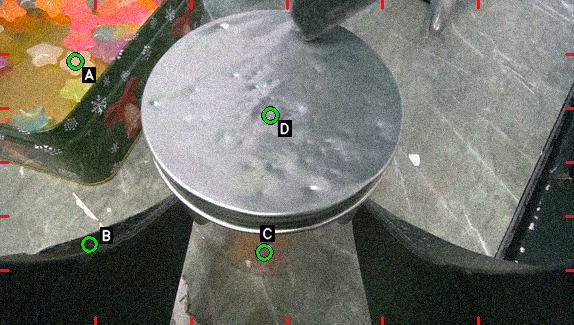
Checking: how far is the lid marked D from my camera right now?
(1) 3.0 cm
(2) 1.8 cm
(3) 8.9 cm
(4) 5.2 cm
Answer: 3
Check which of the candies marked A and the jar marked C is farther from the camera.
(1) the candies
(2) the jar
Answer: 1
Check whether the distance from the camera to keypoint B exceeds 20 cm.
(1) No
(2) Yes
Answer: 1
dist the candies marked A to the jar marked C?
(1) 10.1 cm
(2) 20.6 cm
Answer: 2
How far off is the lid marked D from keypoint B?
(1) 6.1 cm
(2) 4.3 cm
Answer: 1
